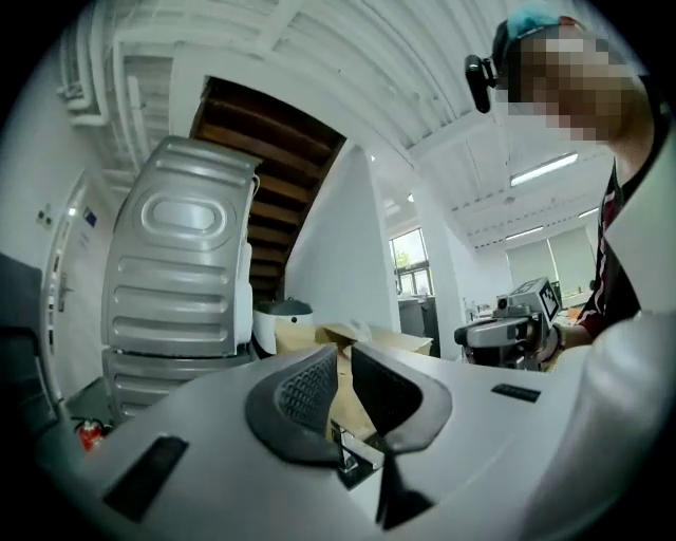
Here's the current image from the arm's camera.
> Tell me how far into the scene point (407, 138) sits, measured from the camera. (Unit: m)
Its depth is about 1.393 m.
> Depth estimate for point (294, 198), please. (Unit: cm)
I'd say 152.7 cm.
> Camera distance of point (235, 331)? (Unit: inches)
Approximately 18.6 in.
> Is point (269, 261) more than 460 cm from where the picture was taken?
No.
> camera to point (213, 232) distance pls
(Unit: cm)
Somewhere near 48.3 cm.
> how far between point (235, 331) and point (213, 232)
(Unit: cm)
Just about 35.8 cm.
